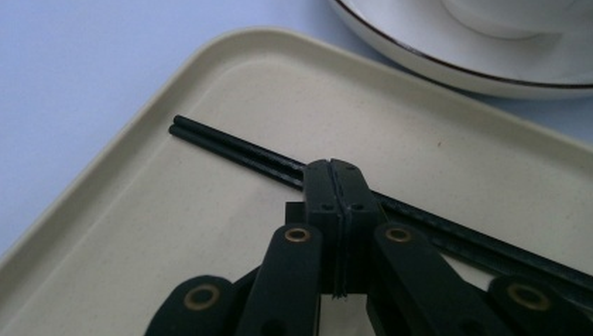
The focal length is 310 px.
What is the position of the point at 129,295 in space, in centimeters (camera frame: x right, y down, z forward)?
(-5.6, 4.3, 10.2)

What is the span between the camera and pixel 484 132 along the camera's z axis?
0.397 feet

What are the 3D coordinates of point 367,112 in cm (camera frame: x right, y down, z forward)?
(3.0, -2.3, 12.8)

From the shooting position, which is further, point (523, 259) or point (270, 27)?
point (270, 27)

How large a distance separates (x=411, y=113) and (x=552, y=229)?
6.5cm

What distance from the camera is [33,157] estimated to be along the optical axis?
0.125 metres

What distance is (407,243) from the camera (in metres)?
0.063

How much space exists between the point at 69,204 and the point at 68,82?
0.068 metres

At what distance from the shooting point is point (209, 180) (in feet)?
0.386

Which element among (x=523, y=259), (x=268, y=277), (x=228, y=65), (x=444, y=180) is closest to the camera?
(x=268, y=277)

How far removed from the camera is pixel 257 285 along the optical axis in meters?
0.052

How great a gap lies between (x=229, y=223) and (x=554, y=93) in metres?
0.121

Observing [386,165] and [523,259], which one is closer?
[523,259]

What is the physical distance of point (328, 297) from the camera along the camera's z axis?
0.090 m

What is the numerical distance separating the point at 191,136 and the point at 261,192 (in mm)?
38

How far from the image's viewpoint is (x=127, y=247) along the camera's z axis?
10.8 centimetres

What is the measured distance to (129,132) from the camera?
0.382ft

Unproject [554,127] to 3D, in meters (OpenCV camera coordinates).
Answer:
(0.106, -0.017, 0.125)

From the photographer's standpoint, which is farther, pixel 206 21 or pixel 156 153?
pixel 206 21

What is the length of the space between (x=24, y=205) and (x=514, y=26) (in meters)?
0.197

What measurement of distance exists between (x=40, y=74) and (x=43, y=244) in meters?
0.088

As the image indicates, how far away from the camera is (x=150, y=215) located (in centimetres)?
11.2

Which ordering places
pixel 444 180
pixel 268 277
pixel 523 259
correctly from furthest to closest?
pixel 444 180 → pixel 523 259 → pixel 268 277
